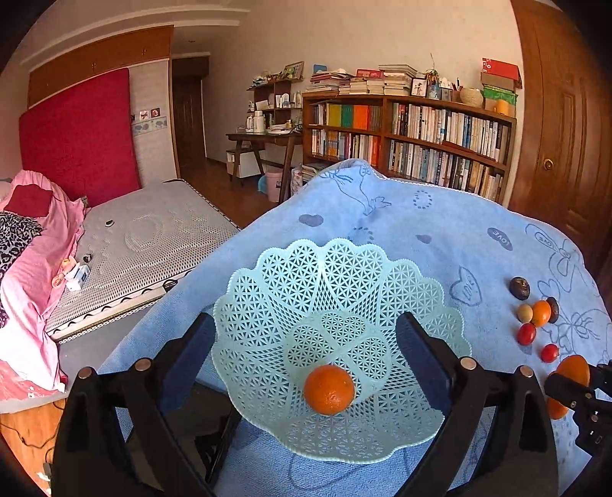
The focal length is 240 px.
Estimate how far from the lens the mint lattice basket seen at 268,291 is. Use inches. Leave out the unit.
9.0
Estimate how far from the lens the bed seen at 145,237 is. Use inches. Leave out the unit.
42.8
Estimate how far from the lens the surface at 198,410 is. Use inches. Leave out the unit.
5.5
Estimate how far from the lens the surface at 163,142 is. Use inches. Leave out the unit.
107.7
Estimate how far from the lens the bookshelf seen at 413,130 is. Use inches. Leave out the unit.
47.8
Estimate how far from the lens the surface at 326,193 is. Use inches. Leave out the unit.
14.9
